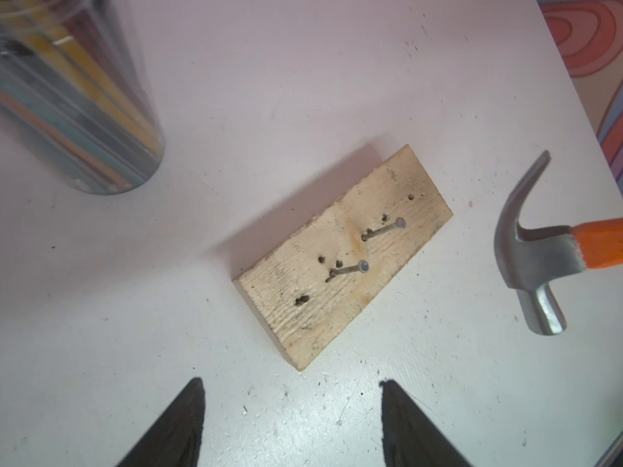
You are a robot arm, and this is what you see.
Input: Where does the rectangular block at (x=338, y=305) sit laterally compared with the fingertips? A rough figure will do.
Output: 0.04 m right.
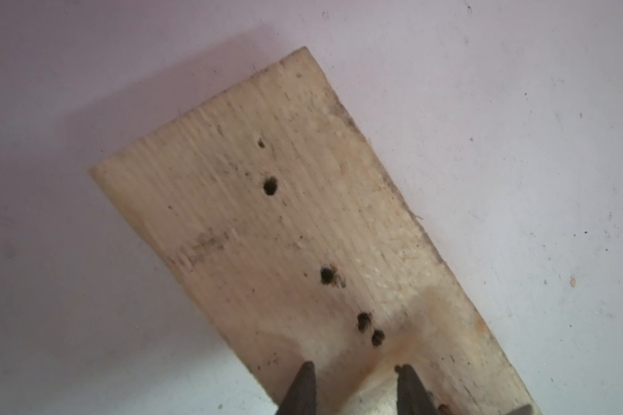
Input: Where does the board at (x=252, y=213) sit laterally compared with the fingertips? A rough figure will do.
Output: 0.03 m left.
